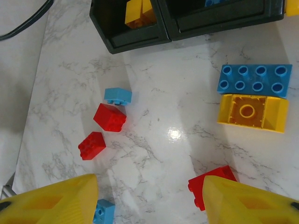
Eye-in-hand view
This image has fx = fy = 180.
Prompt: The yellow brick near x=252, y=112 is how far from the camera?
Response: 17.8cm

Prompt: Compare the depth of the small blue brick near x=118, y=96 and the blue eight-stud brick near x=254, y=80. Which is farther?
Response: the small blue brick

